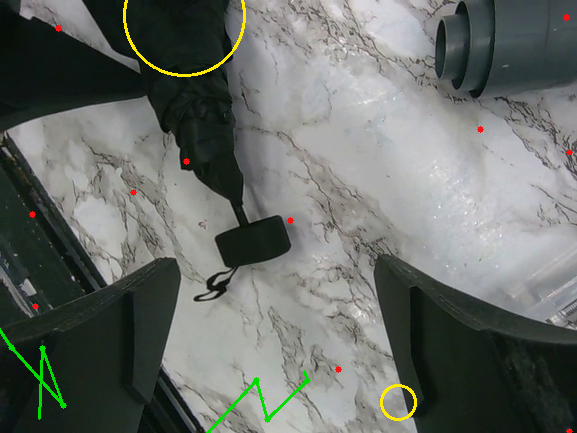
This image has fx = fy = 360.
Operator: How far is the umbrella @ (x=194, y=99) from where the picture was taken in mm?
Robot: about 197 mm
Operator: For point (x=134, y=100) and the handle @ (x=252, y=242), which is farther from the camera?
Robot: point (x=134, y=100)
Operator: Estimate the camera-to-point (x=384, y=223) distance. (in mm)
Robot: about 231 mm
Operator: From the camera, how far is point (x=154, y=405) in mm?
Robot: about 300 mm
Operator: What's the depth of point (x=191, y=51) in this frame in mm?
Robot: about 193 mm
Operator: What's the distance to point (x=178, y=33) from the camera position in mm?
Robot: about 192 mm
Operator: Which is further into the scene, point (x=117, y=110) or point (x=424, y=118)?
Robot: point (x=117, y=110)
